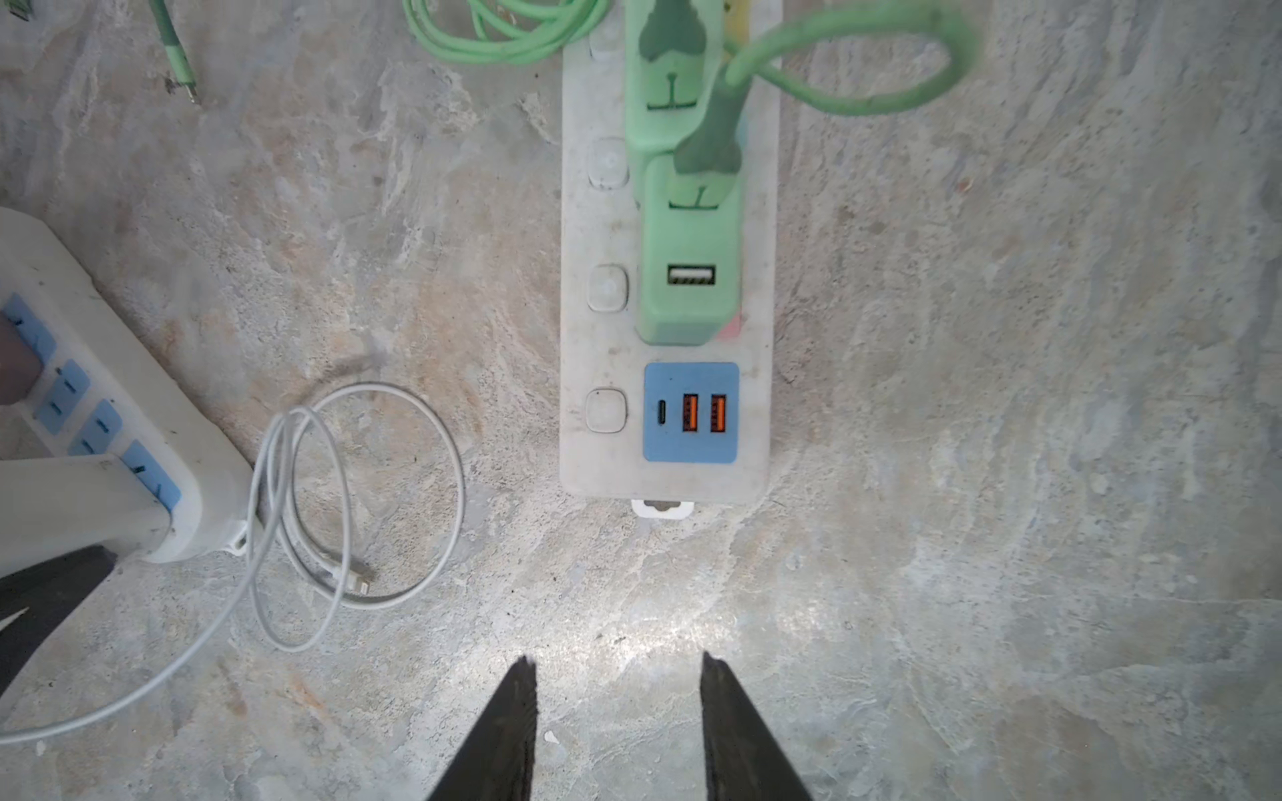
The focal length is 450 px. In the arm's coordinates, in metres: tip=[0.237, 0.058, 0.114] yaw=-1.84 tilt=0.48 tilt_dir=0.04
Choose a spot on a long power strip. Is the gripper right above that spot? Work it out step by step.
Long power strip: at (104, 402)
Going straight down, the gripper lands at: (661, 544)
Error right in the image ≈ -0.270 m
Error up in the image ≈ 0.058 m
Image right, in the arm's axes = (cos(yaw), sin(yaw)) = (cos(-1.84), sin(-1.84)) = (-0.266, -0.964)
Image up, in the arm's axes = (-sin(yaw), cos(yaw)) = (0.964, -0.266)
Move = error right × image right + error up × image up = -0.270 × (-0.266, -0.964) + 0.058 × (0.964, -0.266) = (0.128, 0.245) m
New position = tip + move = (0.237, 0.058) + (0.128, 0.245) = (0.365, 0.303) m
Length of the move = √(0.128² + 0.245²) = 0.276 m
Lined up (within 0.02 m)? 0.276 ≥ 0.02, so no
